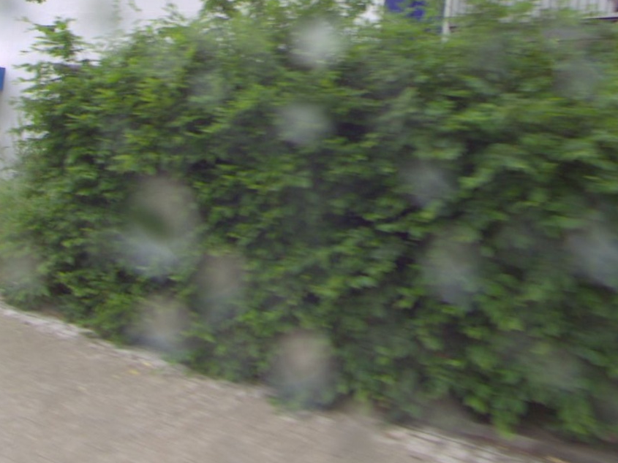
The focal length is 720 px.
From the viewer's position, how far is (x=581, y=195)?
4.05 metres

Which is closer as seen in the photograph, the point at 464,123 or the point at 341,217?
the point at 464,123

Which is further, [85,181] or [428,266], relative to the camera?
[85,181]

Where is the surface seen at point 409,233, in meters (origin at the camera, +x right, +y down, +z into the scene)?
(0.60, 0.01, 4.43)

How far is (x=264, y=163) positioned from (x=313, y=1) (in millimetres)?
1188

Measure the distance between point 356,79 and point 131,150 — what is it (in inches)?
68.9

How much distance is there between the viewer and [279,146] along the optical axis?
15.4 ft

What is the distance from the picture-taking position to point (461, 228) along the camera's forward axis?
4.16 m

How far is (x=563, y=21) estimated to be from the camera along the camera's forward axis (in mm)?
4460

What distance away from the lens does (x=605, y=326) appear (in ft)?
13.7

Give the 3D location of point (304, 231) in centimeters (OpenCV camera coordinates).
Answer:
(-3, 0, 472)

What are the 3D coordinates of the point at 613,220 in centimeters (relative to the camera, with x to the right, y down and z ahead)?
(165, -7, 412)

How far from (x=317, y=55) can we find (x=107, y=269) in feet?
7.46

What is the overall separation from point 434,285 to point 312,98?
1365 mm

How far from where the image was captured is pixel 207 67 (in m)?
5.00

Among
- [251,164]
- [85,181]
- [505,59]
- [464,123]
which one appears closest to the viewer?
[464,123]

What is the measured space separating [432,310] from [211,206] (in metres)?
1.62

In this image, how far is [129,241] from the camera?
5.32 m

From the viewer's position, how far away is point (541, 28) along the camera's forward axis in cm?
452

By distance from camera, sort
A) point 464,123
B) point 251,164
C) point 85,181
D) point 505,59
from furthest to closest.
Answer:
point 85,181 → point 251,164 → point 505,59 → point 464,123

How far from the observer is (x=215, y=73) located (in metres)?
4.99

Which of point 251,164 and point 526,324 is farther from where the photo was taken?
point 251,164

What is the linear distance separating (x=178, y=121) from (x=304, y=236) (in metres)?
1.20
